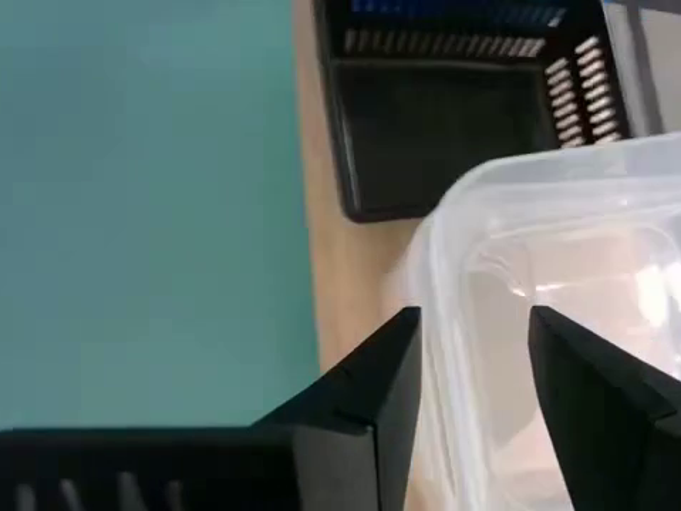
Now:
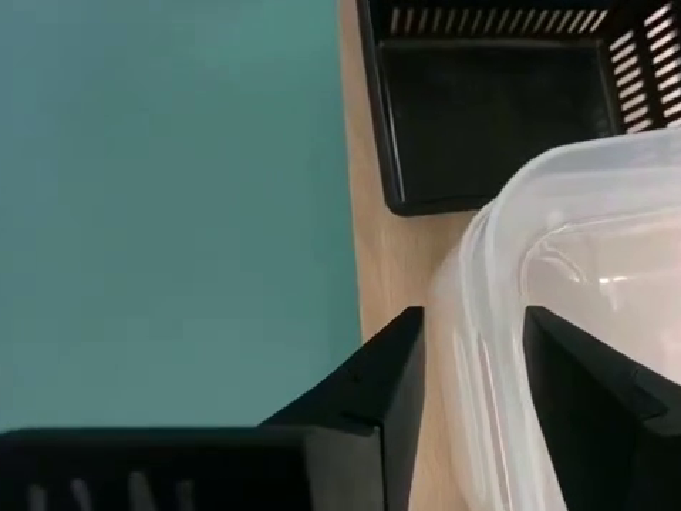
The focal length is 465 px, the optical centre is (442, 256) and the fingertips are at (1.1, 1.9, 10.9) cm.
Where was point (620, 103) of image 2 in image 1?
[555, 121]
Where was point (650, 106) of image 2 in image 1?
[581, 125]
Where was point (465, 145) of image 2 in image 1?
[414, 158]
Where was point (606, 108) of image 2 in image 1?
[542, 126]
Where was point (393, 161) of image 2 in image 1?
[347, 171]
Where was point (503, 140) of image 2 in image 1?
[450, 153]
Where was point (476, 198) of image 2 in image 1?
[421, 207]
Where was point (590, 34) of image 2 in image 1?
[528, 59]
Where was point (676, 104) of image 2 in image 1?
[603, 124]
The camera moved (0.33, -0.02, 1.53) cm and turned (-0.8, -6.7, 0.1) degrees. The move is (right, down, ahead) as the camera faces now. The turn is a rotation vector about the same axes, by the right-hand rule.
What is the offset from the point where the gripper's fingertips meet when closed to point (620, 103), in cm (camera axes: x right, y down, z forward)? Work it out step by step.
Match in image 1: (555, 121)
Lens distortion: small
Corrected for the turn = (555, 121) rotated by (0.8, 6.7, -0.1) degrees = (615, 109)
Parallax in y = 109 - 103 = 6 px, too small to triangulate
Depth ≈ 27.2 cm
Right of the camera = (x - centre x) * depth / focal length = (620 - 442) * 27.2 / 465 = 10.4 cm
Down from the camera = (y - centre y) * depth / focal length = (103 - 256) * 27.2 / 465 = -8.9 cm
From the fingertips = (right, down, depth) - fingertips = (10.4, -8.9, 27.2) - (1.1, 1.9, 10.9) = (9.3, -10.8, 16.3) cm
Would the fingertips close on that exact spot? no
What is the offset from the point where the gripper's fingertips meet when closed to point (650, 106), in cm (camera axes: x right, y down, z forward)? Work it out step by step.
Match in image 1: (581, 125)
Lens distortion: small
Corrected for the turn = (581, 125) rotated by (0.8, 6.7, -0.1) degrees = (643, 112)
Parallax in x = 643 - 650 = -7 px, too small to triangulate
Depth ≈ 25.5 cm
Right of the camera = (x - centre x) * depth / focal length = (650 - 442) * 25.5 / 465 = 11.4 cm
Down from the camera = (y - centre y) * depth / focal length = (106 - 256) * 25.5 / 465 = -8.2 cm
From the fingertips = (right, down, depth) - fingertips = (11.4, -8.2, 25.5) - (1.1, 1.9, 10.9) = (10.3, -10.1, 14.6) cm
Would the fingertips close on that exact spot? no
